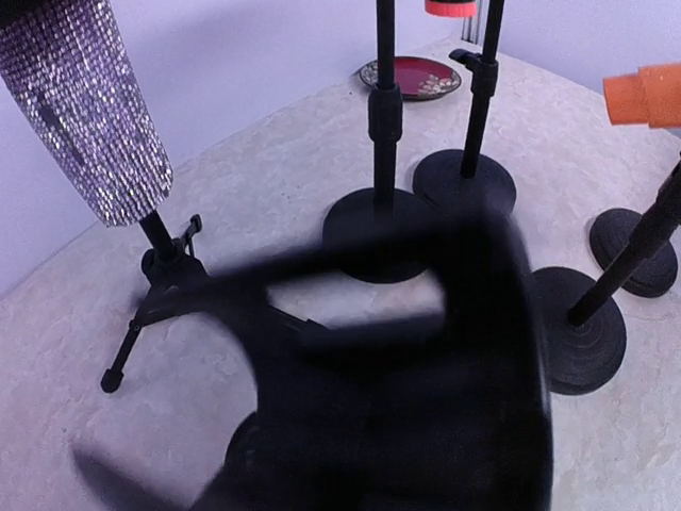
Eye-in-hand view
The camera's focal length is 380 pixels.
Looking across the image horizontally, which side of the gripper fingers is the glitter microphone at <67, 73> on?
left
Going sideways, which direction moves the gripper toward the stand at <450, 180>: right or left?
right
Is the glitter microphone farther from the camera or closer to it than the stand at <450, 180>?
closer
